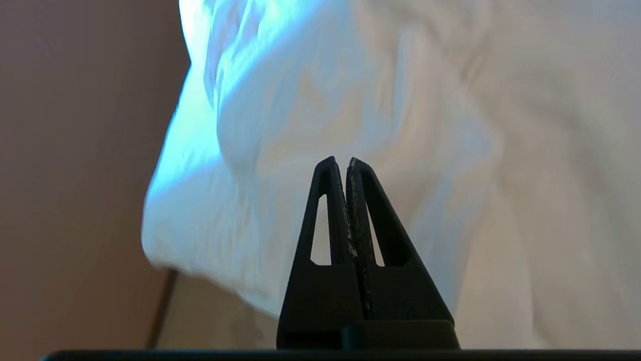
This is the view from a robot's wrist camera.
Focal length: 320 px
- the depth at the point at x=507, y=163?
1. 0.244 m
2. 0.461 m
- 1.
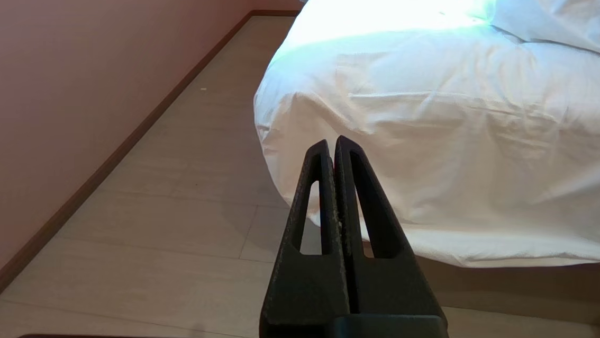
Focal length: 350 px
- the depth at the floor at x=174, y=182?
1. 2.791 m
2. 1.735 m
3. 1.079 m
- 3.
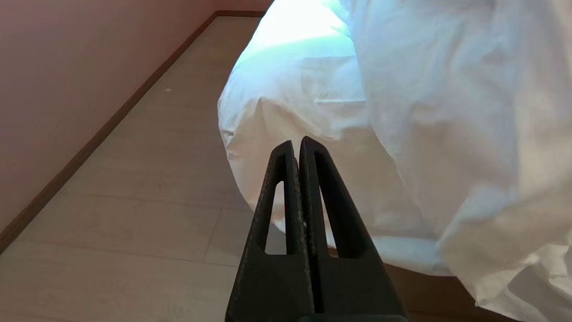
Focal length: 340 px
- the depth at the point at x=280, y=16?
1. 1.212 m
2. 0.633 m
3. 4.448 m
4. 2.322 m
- 2.
